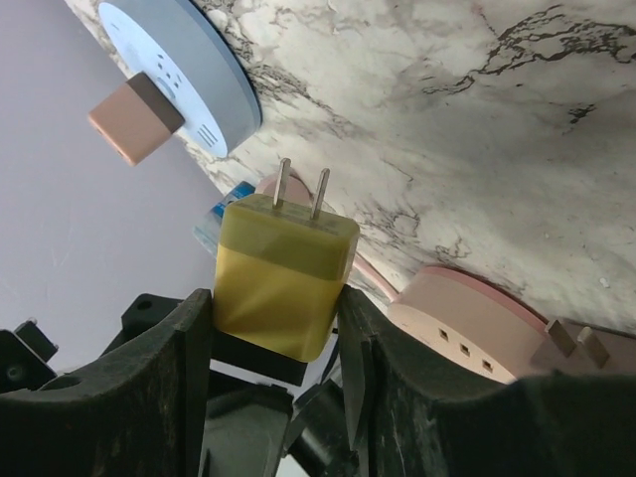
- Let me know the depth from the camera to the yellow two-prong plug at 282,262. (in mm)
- 127 millimeters
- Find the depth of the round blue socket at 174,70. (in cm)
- 21.6 centimeters
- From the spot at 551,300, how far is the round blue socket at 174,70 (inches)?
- 8.0 inches
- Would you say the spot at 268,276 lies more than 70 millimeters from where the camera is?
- yep
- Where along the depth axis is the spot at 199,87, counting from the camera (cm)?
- 21.7 centimeters
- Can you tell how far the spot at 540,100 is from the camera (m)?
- 0.112 meters
